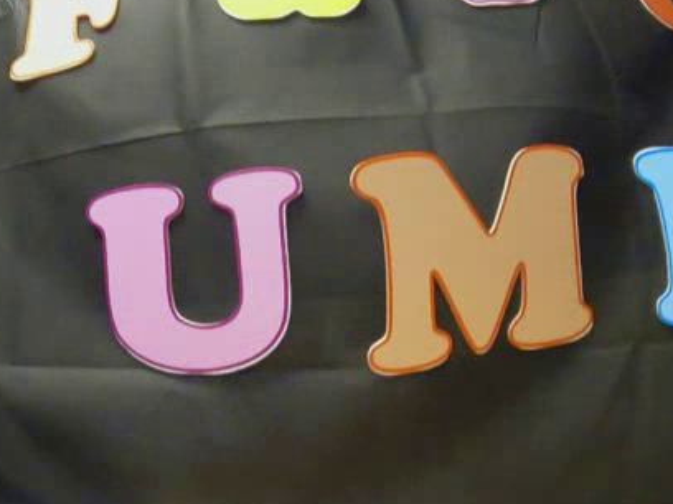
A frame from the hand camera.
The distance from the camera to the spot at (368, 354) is 0.688 m.
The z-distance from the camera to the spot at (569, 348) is 0.691 m.
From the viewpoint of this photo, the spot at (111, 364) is 0.696 m away.
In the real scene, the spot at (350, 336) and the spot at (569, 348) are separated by 0.326 m, point to point.
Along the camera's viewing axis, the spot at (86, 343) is 0.699 m out.
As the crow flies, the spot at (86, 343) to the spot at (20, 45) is 0.656 m.
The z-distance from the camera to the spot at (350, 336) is 0.692 m.
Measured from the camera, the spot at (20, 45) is 0.783 m away.
